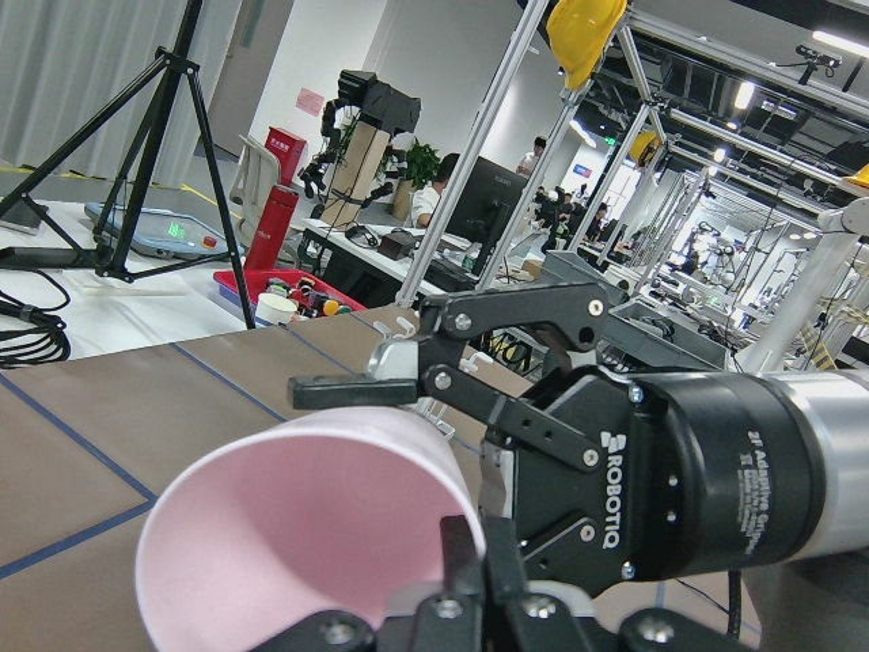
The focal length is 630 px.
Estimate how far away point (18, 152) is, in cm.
361.1
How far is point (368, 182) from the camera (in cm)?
233.2
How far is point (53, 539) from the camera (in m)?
0.500
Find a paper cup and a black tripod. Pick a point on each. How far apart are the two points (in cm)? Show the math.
Paper cup: pixel (312, 515), depth: about 20.8 cm
Black tripod: pixel (106, 258), depth: about 113.3 cm
Difference in the image plane: about 58.6 cm
Depth difference = 113.3 - 20.8 = 92.5 cm
Total distance = sqrt(difference in the image plane^2 + depth difference^2) = sqrt(58.6^2 + 92.5^2) = 109.5 cm
